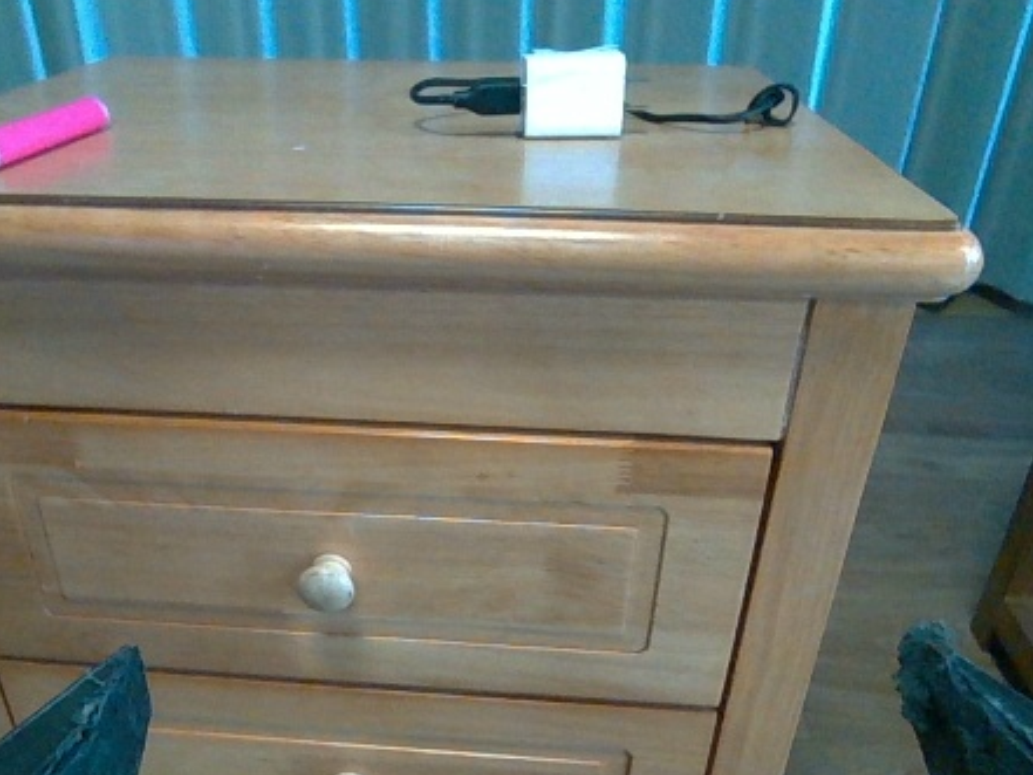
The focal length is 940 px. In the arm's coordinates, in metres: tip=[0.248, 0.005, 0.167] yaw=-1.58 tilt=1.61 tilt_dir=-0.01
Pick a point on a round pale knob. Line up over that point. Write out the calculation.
Round pale knob: at (324, 581)
Where the gripper would land: below the picture
Error right in the picture: about -0.064 m
Error up in the picture: about 0.268 m
Picture right, in the arm's axes = (cos(yaw), sin(yaw)) = (cos(-1.58), sin(-1.58)) = (-0.009, -1.000)
Picture up, in the arm's axes = (-sin(yaw), cos(yaw)) = (1.000, -0.009)
Move = error right * picture right + error up * picture up = -0.064 * (-0.009, -1.000) + 0.268 * (1.000, -0.009) = (0.269, 0.062) m
Target = tip + move = (0.248, 0.005) + (0.269, 0.062) = (0.517, 0.067) m
Length of the move = sqrt(0.269^2 + 0.062^2) = 0.276 m
Lined up before moving (within 0.02 m)? 0.276 >= 0.02, so no
